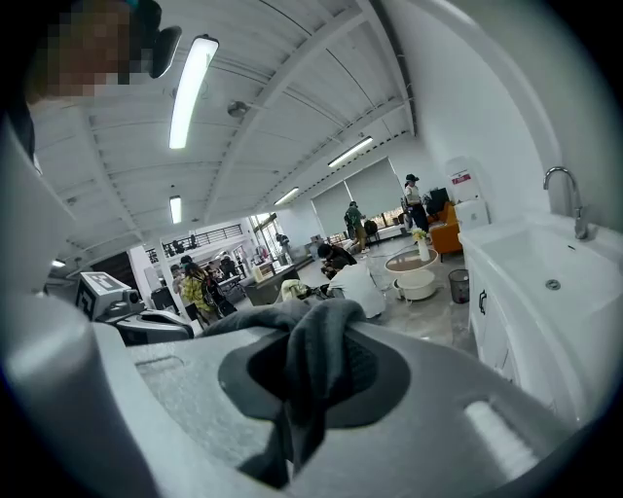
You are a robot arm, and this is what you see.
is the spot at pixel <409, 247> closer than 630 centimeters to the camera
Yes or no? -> Yes.
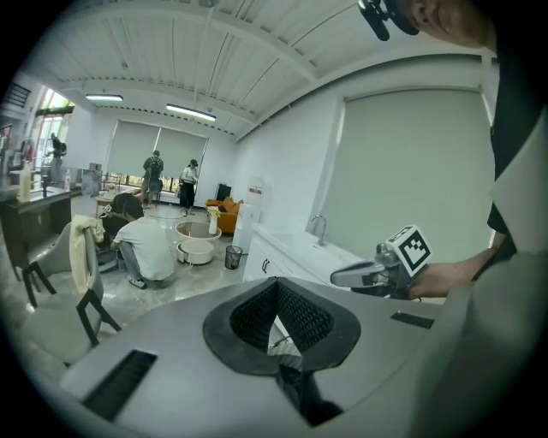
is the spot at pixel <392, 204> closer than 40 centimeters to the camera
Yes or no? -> No.
